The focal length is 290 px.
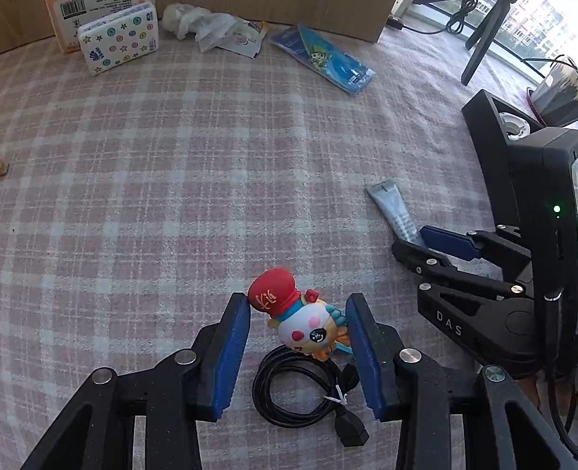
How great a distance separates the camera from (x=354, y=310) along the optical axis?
0.331 feet

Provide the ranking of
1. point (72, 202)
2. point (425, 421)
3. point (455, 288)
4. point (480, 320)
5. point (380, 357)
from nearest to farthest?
point (425, 421) → point (380, 357) → point (480, 320) → point (455, 288) → point (72, 202)

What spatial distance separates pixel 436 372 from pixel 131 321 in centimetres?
17.0

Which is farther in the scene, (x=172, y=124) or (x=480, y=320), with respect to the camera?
(x=172, y=124)

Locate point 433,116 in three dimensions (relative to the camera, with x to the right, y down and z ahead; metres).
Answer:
(0.165, -0.134, 0.281)

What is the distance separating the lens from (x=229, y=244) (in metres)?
0.190

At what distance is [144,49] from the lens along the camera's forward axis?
0.682 feet

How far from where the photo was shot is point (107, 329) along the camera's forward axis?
15.4cm

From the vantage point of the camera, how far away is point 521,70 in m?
0.431

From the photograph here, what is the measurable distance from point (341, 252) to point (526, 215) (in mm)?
135

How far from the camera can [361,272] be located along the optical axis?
0.675 feet

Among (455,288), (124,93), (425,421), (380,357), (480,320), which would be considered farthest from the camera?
(124,93)

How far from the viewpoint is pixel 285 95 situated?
0.775 feet

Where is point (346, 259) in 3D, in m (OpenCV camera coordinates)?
(0.042, 0.018, 0.206)

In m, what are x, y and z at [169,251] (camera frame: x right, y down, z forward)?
(-0.079, 0.011, 0.179)

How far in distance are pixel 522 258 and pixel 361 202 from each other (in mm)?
131

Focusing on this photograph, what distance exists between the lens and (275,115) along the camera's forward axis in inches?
8.96

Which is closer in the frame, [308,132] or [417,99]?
[308,132]

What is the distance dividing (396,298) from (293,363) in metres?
0.091

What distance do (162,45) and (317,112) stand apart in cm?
17.4

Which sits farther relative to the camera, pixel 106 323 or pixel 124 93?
pixel 124 93

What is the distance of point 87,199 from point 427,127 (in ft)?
1.061

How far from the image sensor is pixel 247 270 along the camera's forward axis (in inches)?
7.40
